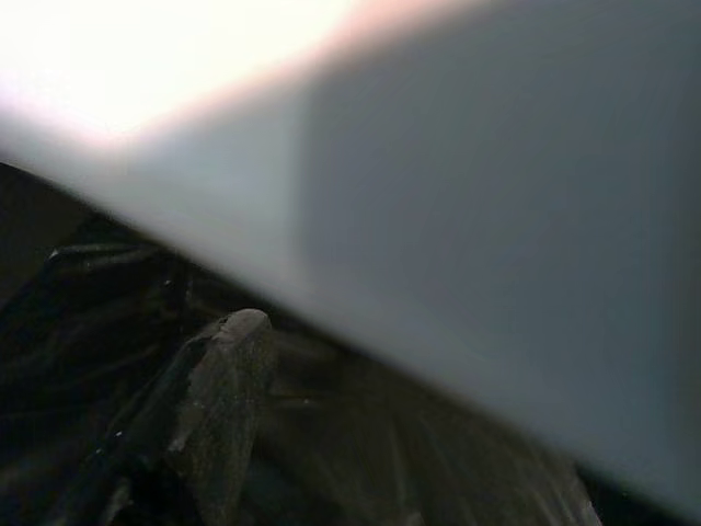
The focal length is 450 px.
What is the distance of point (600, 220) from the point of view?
0.072 m

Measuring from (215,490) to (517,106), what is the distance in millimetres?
78

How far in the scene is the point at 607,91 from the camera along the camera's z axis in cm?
6.6

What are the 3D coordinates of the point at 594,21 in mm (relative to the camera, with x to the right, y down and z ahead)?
(33, -34, 61)

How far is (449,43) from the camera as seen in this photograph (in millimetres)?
80

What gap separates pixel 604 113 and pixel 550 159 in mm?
10

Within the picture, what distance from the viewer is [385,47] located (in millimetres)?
82

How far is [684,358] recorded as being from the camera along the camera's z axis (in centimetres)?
7.9

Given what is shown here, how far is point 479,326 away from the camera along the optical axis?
8.0 centimetres

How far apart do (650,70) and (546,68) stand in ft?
0.046

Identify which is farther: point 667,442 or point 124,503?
point 667,442

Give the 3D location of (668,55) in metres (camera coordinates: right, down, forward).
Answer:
(0.045, -0.030, 0.063)

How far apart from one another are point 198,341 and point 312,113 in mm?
51

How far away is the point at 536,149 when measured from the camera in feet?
0.242

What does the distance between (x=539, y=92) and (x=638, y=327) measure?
0.042 metres

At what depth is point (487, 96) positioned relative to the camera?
0.073m

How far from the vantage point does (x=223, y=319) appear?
78 mm

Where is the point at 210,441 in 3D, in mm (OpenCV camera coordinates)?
(-23, 28, 70)

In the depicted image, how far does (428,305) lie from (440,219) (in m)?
0.016
